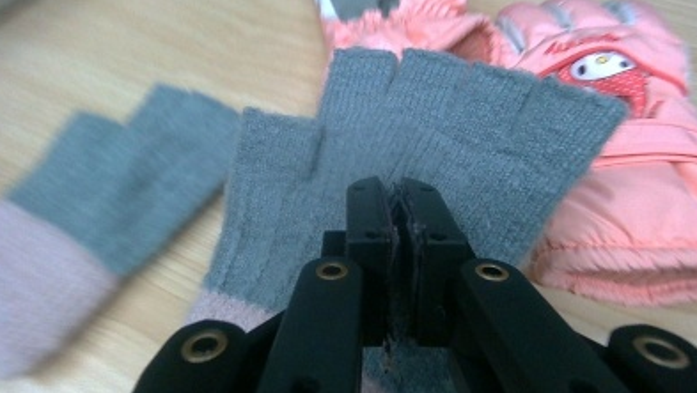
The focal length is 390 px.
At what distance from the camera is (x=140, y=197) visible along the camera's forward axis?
0.621ft

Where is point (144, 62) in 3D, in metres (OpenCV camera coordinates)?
(-0.138, -0.090, 0.258)

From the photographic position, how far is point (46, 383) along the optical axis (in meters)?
0.157

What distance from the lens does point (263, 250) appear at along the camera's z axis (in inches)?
4.42

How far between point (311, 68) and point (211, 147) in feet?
0.291

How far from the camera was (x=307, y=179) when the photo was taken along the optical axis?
0.111 m

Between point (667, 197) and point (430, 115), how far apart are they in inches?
3.79

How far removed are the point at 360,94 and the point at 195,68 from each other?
0.591 ft

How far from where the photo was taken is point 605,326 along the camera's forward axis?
16.5cm

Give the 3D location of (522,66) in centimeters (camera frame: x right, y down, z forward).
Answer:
(9.0, -6.8, 19.8)

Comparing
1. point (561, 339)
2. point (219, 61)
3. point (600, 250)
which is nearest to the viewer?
point (561, 339)

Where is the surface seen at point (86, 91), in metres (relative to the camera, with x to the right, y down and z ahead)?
(-0.168, -0.068, 0.245)

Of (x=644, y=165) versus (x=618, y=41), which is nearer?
(x=644, y=165)

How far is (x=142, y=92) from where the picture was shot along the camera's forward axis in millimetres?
243

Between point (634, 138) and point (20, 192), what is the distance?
0.280m

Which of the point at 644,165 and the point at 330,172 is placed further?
the point at 644,165

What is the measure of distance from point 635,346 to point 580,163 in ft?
0.191

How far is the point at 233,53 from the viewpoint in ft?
0.858

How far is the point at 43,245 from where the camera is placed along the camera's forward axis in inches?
7.10

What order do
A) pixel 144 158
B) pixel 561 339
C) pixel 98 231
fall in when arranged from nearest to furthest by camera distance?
1. pixel 561 339
2. pixel 98 231
3. pixel 144 158

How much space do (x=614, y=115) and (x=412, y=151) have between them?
0.172ft

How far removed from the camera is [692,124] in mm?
155

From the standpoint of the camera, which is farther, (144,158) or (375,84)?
(144,158)
